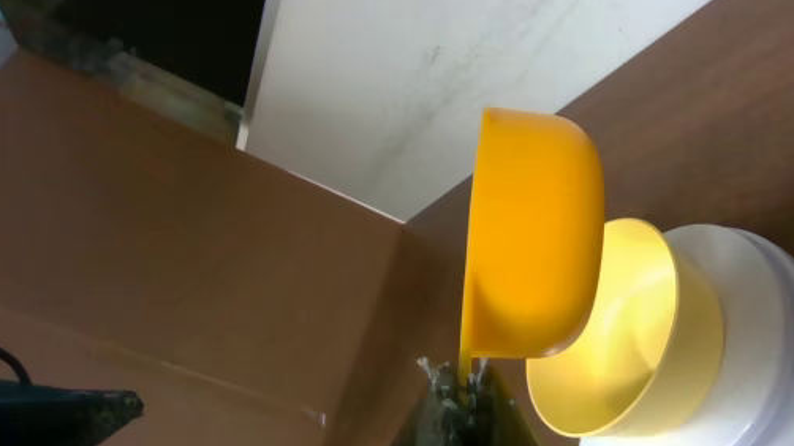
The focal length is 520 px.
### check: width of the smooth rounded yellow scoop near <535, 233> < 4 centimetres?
Yes.

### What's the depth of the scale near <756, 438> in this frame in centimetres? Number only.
22.8

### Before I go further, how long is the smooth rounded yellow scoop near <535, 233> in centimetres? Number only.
4.8

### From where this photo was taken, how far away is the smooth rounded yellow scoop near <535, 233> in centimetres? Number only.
9.4

